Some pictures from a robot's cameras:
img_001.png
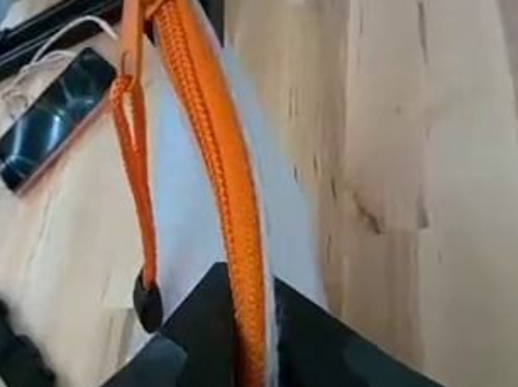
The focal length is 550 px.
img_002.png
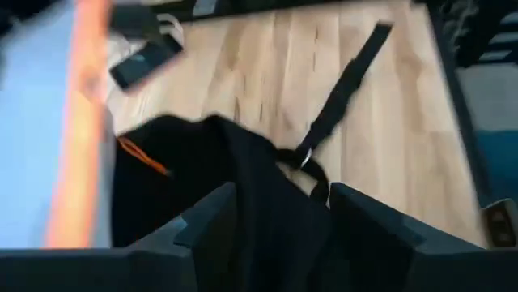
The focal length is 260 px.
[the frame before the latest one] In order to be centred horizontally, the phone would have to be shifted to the right.
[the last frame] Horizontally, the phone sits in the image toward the left.
